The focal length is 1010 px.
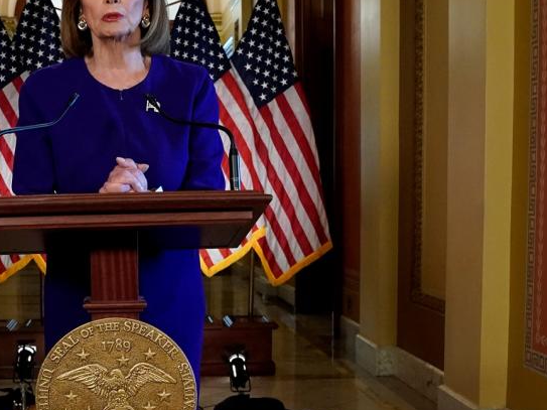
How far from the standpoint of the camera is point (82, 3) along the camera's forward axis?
6.83ft

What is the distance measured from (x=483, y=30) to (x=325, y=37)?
5136 millimetres

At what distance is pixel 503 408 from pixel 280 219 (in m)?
2.34

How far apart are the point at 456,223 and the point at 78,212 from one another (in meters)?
3.54

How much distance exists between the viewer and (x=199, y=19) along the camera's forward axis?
22.5 feet

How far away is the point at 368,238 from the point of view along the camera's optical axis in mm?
7060

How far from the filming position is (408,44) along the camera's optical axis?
667cm

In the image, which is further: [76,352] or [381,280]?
[381,280]

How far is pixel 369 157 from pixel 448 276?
6.55ft

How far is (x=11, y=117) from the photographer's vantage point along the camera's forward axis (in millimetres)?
6545

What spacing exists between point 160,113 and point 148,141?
69mm

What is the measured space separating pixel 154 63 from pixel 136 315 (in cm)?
56

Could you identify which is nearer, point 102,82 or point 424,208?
point 102,82

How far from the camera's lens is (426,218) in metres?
6.42

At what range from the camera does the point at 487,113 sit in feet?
15.1

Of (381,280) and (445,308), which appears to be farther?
(381,280)

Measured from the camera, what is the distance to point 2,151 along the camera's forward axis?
6.57 meters

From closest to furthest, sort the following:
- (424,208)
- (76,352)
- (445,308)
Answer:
(76,352), (445,308), (424,208)

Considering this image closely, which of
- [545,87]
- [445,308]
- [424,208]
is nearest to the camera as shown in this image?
[545,87]

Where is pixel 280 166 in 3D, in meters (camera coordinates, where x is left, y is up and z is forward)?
(-0.03, 0.24, 6.59)

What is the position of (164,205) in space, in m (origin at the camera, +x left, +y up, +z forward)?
(0.19, 0.00, 1.74)

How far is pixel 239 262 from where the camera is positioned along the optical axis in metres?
16.2

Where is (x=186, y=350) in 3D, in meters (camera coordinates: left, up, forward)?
(0.18, -0.30, 2.05)
